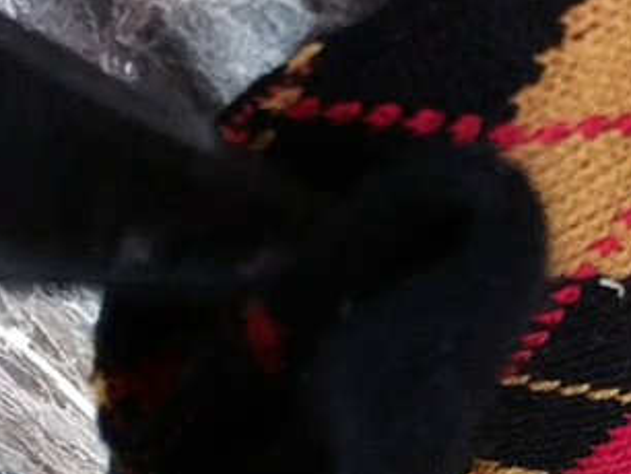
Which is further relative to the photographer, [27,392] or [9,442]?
[9,442]

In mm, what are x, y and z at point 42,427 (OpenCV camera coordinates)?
(-62, 44, 151)

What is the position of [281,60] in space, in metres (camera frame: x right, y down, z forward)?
(-0.004, -0.019, 0.075)

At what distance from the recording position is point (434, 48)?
0.065m

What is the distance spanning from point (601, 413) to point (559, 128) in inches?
1.46

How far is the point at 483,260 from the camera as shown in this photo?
7.2 cm

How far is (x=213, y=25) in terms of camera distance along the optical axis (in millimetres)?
76

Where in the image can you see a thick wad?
(318, 386)

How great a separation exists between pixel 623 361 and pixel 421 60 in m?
0.041

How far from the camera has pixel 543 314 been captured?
0.075 meters

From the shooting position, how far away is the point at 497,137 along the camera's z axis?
67 mm

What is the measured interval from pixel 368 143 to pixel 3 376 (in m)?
0.112

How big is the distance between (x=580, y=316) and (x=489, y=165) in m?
0.020

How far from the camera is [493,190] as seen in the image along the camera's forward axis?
0.229ft

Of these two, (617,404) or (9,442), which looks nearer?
(617,404)

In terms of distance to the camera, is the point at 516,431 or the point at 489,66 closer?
the point at 489,66

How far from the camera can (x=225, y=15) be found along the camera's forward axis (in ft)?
0.245

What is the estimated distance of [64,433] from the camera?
147 mm
